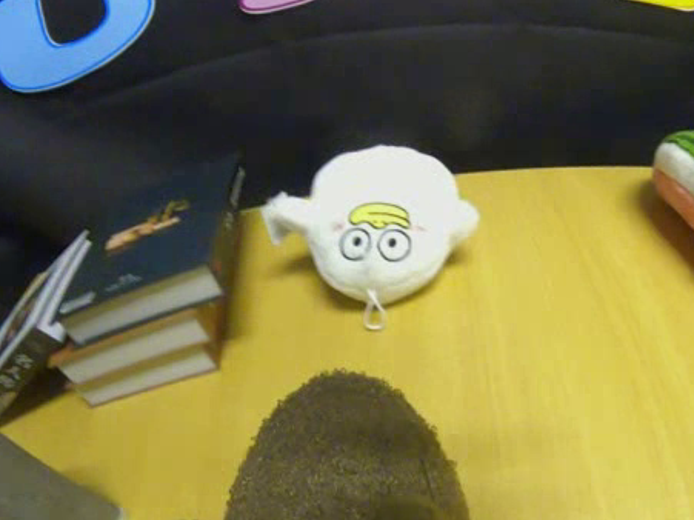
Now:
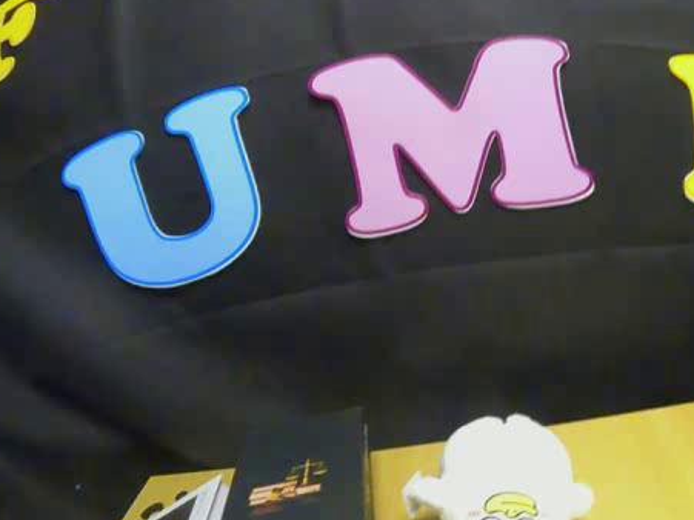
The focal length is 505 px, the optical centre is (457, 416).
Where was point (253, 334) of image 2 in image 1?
[140, 110]
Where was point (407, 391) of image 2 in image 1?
[299, 151]
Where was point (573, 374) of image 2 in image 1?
[478, 137]
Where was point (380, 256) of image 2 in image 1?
[275, 30]
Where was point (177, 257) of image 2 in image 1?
[67, 59]
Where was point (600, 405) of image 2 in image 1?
[510, 164]
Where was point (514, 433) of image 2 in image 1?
[400, 161]
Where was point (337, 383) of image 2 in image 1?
[223, 150]
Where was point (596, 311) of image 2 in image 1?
[506, 74]
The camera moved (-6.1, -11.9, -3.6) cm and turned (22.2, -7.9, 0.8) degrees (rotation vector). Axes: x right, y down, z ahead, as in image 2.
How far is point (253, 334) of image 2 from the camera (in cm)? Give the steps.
Same point in image 1: (140, 110)
Lens distortion: too large to triangulate
Depth by eye ≈ 71.2 cm
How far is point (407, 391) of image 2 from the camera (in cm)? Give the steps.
Same point in image 1: (299, 151)
Lens distortion: too large to triangulate
Depth by eye ≈ 78.4 cm
